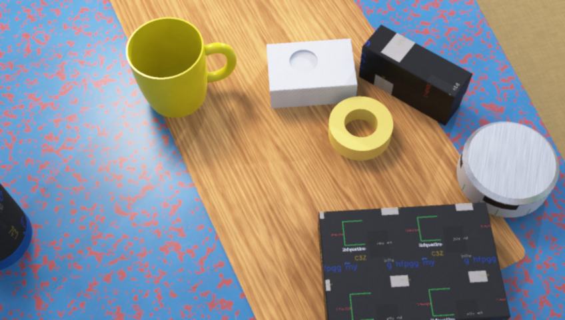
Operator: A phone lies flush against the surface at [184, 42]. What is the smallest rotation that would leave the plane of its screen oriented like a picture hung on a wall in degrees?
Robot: 3
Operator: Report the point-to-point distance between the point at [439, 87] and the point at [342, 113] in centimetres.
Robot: 9.4
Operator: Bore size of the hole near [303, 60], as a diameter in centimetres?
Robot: 2.8
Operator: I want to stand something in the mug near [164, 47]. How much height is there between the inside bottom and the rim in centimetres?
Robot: 6.8
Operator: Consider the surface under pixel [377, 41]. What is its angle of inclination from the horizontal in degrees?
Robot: 0
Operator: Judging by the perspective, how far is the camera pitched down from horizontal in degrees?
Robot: 61
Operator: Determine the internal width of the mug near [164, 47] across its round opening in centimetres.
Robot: 6.9
